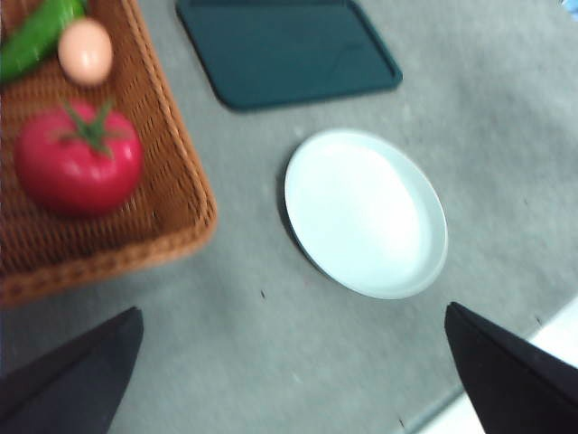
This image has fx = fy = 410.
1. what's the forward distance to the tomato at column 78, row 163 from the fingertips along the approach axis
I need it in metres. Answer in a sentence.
For the fingertips to be even with the tomato at column 78, row 163, the arm must advance 0.157 metres.
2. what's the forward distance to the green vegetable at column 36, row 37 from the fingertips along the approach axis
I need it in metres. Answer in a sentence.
For the fingertips to be even with the green vegetable at column 36, row 37, the arm must advance 0.268 metres.
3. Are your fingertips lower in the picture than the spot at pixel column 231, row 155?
Yes.
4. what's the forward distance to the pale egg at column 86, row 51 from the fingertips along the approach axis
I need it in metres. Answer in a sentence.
For the fingertips to be even with the pale egg at column 86, row 51, the arm must advance 0.266 metres.
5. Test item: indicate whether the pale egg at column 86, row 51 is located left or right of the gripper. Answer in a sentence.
In the photo, the pale egg at column 86, row 51 is found to the left of the gripper.
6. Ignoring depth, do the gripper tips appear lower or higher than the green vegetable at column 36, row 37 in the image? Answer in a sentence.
In the image, the gripper tips appear lower than the green vegetable at column 36, row 37.
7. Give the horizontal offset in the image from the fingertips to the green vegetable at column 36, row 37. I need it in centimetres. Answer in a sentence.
The side-to-side move that centers the gripper on the green vegetable at column 36, row 37 is 21.8 centimetres left.
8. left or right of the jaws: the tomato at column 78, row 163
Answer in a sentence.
The side of the gripper that the tomato at column 78, row 163 is on is the left.
